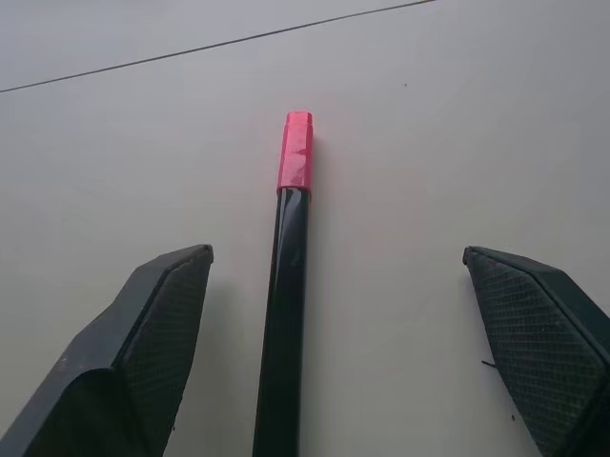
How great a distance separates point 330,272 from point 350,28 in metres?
0.124

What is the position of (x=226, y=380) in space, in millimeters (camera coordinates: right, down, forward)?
(-20, 38, 94)

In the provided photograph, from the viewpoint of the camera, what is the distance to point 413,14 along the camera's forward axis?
0.172 m

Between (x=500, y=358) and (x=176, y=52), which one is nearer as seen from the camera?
(x=500, y=358)

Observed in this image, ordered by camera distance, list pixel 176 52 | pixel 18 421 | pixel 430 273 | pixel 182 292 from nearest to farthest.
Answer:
pixel 18 421 → pixel 182 292 → pixel 430 273 → pixel 176 52

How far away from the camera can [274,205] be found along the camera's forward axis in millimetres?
121

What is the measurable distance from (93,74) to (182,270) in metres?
0.140

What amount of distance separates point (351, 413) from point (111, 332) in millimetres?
59

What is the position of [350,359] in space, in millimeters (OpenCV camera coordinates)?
(12, 33, 96)

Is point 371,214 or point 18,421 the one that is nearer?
point 18,421

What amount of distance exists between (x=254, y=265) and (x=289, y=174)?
1.13 inches

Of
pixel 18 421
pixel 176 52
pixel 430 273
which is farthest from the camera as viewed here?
pixel 176 52

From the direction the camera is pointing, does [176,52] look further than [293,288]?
Yes

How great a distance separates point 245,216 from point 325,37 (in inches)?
3.98

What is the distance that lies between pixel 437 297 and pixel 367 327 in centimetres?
2.1

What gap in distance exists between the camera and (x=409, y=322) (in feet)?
0.328

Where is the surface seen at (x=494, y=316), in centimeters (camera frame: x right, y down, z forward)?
(4.3, 2.0, 8.6)

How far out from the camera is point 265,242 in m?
0.115

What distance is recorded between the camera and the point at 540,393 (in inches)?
2.72

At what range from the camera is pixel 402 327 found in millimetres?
99

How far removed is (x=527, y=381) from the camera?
0.241 feet

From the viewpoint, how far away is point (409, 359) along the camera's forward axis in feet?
0.312

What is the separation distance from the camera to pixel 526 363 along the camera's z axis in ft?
0.241
